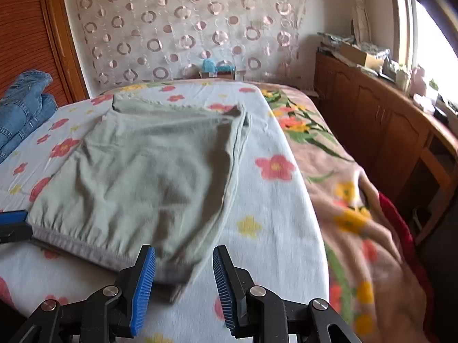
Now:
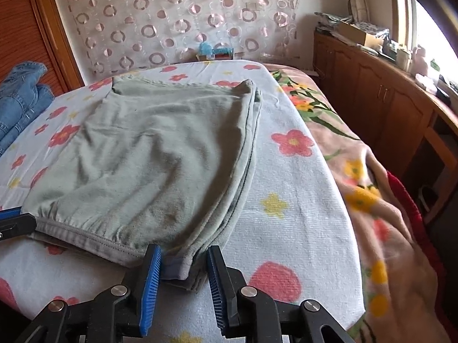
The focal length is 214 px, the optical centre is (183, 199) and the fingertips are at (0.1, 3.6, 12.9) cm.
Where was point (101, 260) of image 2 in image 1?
[93, 266]
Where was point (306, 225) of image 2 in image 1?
[278, 246]
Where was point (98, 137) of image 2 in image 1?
[96, 154]
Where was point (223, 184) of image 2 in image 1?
[211, 203]
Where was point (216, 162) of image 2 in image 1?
[204, 183]
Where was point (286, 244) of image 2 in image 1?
[256, 263]
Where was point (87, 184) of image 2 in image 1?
[85, 197]
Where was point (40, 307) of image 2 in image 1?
[34, 306]
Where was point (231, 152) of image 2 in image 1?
[219, 174]
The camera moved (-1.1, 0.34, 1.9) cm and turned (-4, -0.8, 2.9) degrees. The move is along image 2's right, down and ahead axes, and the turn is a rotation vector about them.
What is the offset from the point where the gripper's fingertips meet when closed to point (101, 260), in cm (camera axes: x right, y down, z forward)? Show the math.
Same point in image 1: (93, 266)
Lens distortion: too large to triangulate
Estimated depth ≈ 14.6 cm
Right of the camera ≈ -6.1 cm
Down from the camera ≈ 4.6 cm
From the fingertips = (right, down, depth) − fingertips = (-6.1, 4.6, 14.6) − (0.1, 3.6, 12.9) = (-6.2, 1.0, 1.7) cm
Between the fingers? no
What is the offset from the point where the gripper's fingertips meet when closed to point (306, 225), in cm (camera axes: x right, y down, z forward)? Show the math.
Same point in image 1: (278, 246)
Lens distortion: too large to triangulate
Estimated depth ≈ 13.3 cm
Right of the camera ≈ 8.8 cm
Down from the camera ≈ 1.9 cm
From the fingertips = (right, down, depth) − fingertips = (8.8, 1.9, 13.3) − (0.1, 3.6, 12.9) = (8.7, -1.7, 0.4) cm
Between the fingers? no
